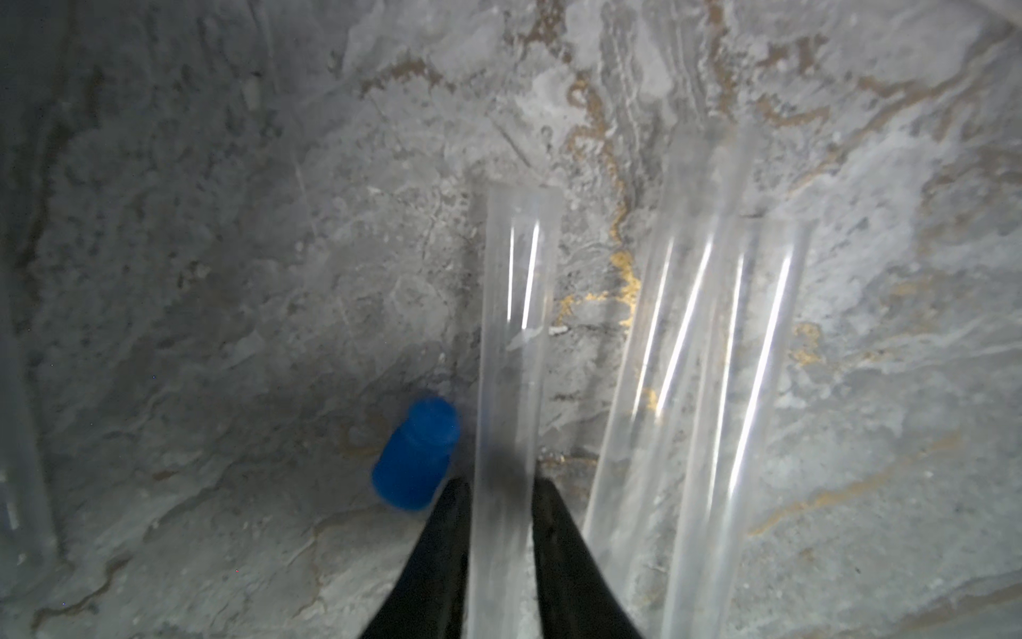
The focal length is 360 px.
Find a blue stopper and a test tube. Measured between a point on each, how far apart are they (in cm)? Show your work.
Blue stopper: at (410, 469), depth ~ 8.0 cm
Test tube: at (753, 304), depth ~ 8.5 cm
Offset in the image plane ~ 8.8 cm
Depth offset = 8.5 - 8.0 = 0.5 cm
Total distance = sqrt(offset in the image plane**2 + depth offset**2) = sqrt(8.8**2 + 0.5**2) = 8.8 cm
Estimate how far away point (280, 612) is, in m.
0.108
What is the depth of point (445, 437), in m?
0.083
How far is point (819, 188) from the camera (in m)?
0.079
